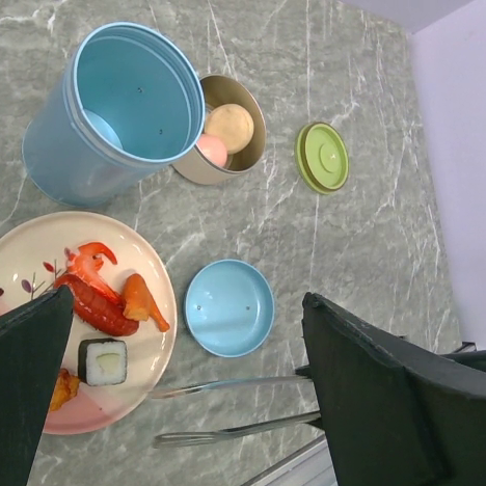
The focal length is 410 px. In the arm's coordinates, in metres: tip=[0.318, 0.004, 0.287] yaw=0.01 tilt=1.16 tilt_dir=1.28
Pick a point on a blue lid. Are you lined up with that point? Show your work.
Blue lid: pixel (230, 303)
Where the gripper would land if lowered straight down: (27, 315)
Offset right in the image ≈ 0.228 m
Offset up in the image ≈ 0.021 m
Image right, in the arm's axes = (cos(yaw), sin(yaw)) = (cos(0.01), sin(0.01)) = (1.000, 0.010)
Image up, in the arm's axes = (-sin(yaw), cos(yaw)) = (-0.010, 1.000)
Move = offset right × image right + offset up × image up = 0.228 × (1.000, 0.010) + 0.021 × (-0.010, 1.000) = (0.228, 0.023) m
New position = tip + move = (0.318, 0.004) + (0.228, 0.023) = (0.546, 0.027) m
Length of the move = √(0.228² + 0.023²) = 0.229 m
Lined up (within 0.02 m)? 0.229 ≥ 0.02, so no
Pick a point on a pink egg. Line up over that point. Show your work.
Pink egg: pixel (211, 145)
Where the gripper would land if lowered straight down: (27, 315)
Offset right in the image ≈ 0.172 m
Offset up in the image ≈ 0.195 m
Image right, in the arm's axes = (cos(yaw), sin(yaw)) = (cos(0.01), sin(0.01)) = (1.000, 0.010)
Image up, in the arm's axes = (-sin(yaw), cos(yaw)) = (-0.010, 1.000)
Move = offset right × image right + offset up × image up = 0.172 × (1.000, 0.010) + 0.195 × (-0.010, 1.000) = (0.170, 0.197) m
New position = tip + move = (0.318, 0.004) + (0.170, 0.197) = (0.488, 0.201) m
Length of the move = √(0.170² + 0.197²) = 0.260 m
Lined up before moving (within 0.02 m)? 0.260 ≥ 0.02, so no
